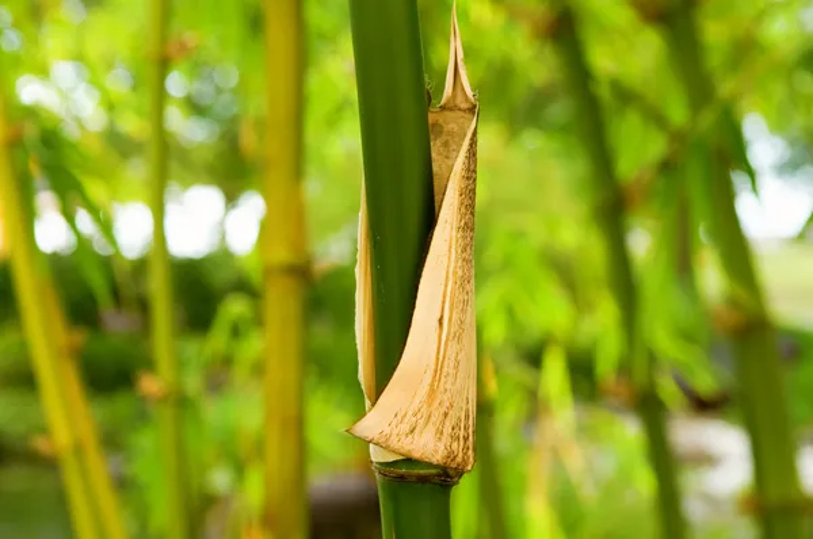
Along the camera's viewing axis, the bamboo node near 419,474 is 545 mm out.
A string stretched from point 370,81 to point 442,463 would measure 173 mm.
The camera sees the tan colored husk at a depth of 520 mm.
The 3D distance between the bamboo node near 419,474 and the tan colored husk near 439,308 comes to 82 mm.
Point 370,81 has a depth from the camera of 512 mm.
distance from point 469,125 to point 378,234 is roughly 65 mm
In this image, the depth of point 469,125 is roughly 533 mm.
